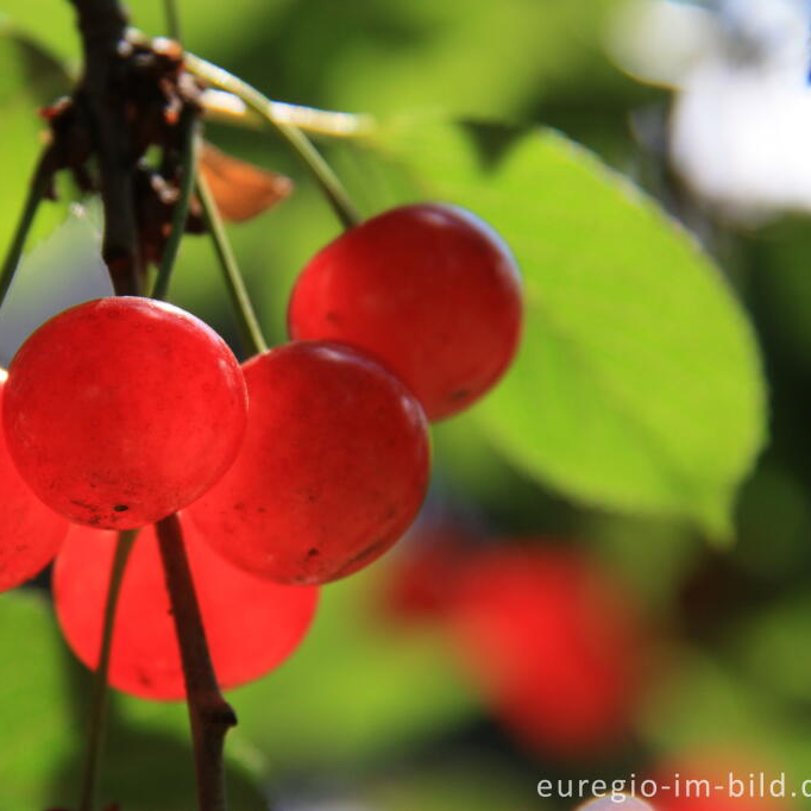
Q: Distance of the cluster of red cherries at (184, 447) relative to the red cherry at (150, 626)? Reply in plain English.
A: Just about 2.6 centimetres.
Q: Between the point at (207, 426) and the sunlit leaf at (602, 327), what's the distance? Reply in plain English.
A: I get 6.8 centimetres.
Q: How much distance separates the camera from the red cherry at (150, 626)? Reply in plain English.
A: Looks like 14.7 centimetres.
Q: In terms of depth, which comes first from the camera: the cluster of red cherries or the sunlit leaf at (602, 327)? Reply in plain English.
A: Closer: the cluster of red cherries
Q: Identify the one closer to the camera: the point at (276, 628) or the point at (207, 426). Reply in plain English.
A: Should be the point at (207, 426).
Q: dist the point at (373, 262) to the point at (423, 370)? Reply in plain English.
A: That's roughly 0.9 centimetres.
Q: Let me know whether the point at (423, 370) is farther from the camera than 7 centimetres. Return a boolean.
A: True
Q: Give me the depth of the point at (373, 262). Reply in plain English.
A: The point at (373, 262) sits about 14.8 centimetres away.
